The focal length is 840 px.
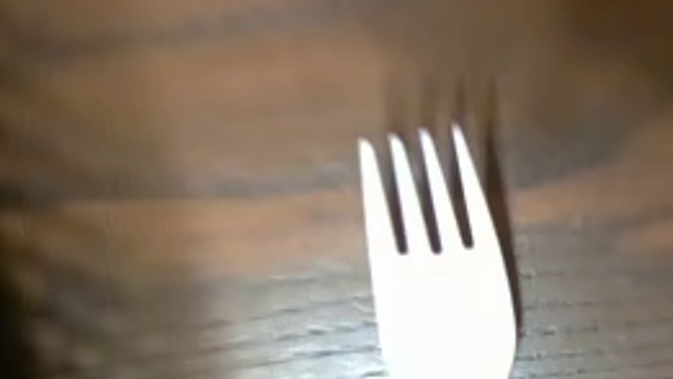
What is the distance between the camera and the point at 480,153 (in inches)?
6.04

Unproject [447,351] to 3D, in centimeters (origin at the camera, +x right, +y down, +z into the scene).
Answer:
(2.1, 3.1, 15.9)

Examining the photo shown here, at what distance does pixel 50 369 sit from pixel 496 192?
0.331 feet

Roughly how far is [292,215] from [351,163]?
0.016 meters

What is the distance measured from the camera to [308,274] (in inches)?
6.56

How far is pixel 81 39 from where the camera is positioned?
17.1 centimetres

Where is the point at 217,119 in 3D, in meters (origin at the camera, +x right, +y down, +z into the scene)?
(-0.021, -0.013, 0.167)

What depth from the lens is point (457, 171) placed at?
0.508ft

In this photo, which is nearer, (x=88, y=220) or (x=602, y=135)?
(x=602, y=135)

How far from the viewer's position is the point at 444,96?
6.05 inches

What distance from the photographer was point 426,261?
0.157 m

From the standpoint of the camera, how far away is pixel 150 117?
0.170 metres

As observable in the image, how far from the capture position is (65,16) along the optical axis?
17.1 centimetres

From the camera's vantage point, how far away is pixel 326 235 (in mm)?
164

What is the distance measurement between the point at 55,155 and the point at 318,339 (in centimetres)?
6.2

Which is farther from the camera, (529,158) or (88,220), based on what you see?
(88,220)

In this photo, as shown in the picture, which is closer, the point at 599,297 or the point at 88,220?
the point at 599,297

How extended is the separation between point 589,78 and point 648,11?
0.015 m

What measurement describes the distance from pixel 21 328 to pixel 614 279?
12.1 centimetres

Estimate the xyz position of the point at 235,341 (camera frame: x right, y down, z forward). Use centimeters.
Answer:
(-1.9, 3.1, 17.3)

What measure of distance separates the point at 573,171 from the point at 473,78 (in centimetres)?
2.5
